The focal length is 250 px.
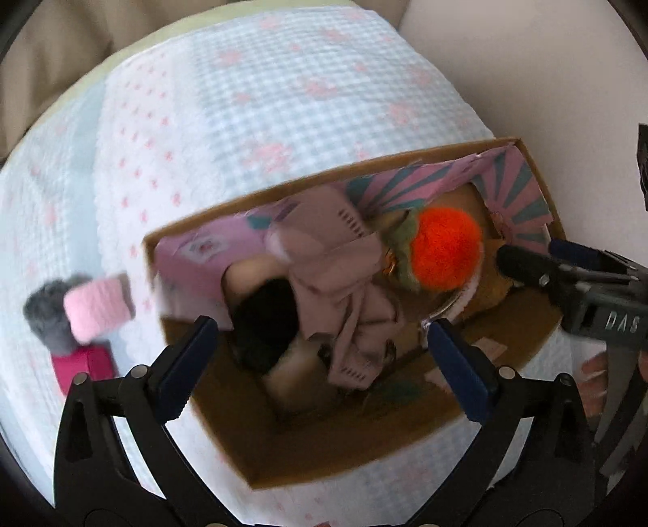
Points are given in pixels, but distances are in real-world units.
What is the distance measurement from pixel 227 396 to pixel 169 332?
65mm

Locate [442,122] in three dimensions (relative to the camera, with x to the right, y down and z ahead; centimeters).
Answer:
(16.7, -18.5, 29.2)

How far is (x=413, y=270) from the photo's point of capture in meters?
0.20

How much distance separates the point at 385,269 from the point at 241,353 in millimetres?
146

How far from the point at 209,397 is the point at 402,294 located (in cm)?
18.6

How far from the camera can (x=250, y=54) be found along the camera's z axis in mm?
324

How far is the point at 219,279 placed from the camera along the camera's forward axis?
0.680 feet

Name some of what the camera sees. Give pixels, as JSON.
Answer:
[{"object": "limp pink garment", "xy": [344, 292]}, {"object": "cardboard box", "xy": [538, 170]}]

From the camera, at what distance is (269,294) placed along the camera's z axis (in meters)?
0.20

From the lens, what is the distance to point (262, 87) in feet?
0.98

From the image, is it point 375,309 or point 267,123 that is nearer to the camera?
point 375,309

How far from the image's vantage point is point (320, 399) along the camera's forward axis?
198 millimetres

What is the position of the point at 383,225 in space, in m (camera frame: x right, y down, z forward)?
(0.056, -0.026, 0.232)

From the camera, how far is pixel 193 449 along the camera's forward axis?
0.17m

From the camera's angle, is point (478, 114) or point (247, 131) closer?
point (247, 131)

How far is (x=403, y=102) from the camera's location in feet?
0.98

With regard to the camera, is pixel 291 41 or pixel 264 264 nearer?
pixel 264 264

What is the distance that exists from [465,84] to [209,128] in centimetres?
51.2
